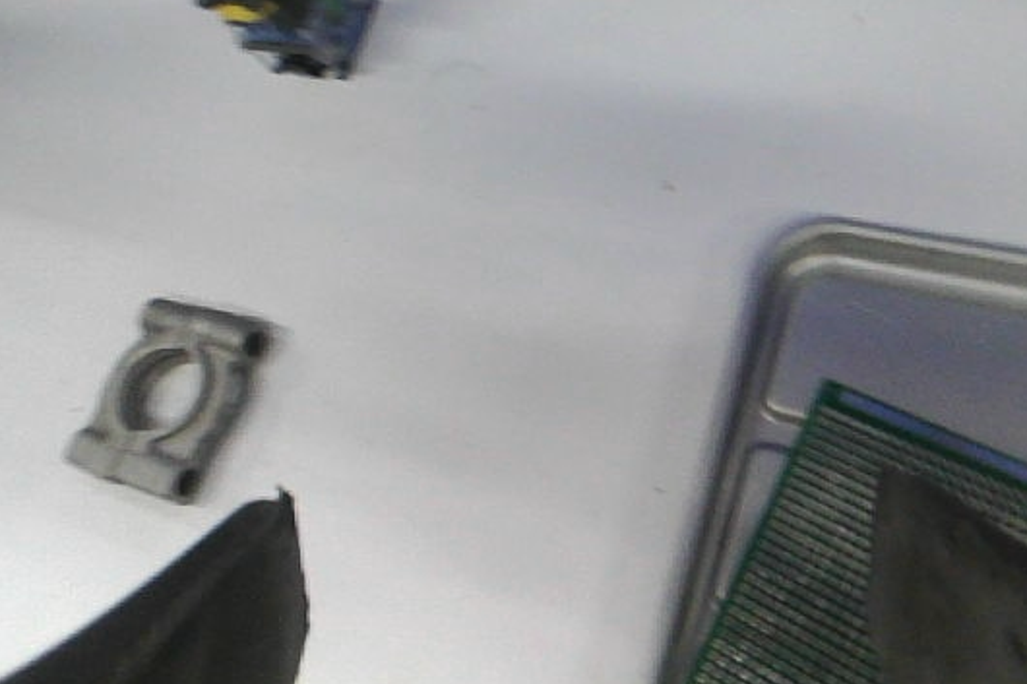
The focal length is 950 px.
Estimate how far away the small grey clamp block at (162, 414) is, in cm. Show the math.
Physical span ≈ 5.1 cm
Edges: (126, 481), (219, 311)
Span in the image = √((219 − 126)² + (481 − 311)²) = 194 px
Depth = focal length × physical span / span in the image = 950 × 5.1 / 194 = 25.0 cm
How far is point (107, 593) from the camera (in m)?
0.255
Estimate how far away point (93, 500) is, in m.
0.269
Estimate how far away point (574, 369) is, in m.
0.244
